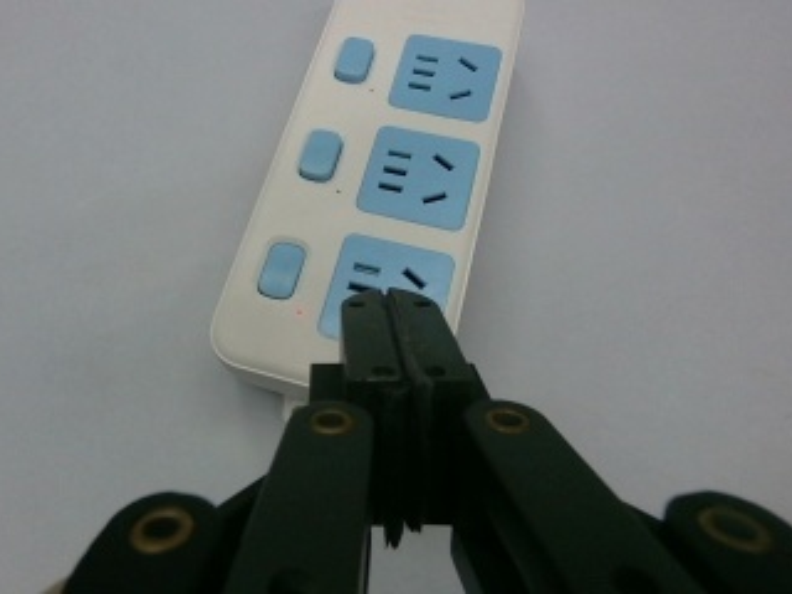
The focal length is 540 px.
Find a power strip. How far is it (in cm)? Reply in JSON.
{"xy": [370, 209], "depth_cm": 16.8}
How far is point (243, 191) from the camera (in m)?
0.21
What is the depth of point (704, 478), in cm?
16.2
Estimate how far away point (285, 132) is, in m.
0.18
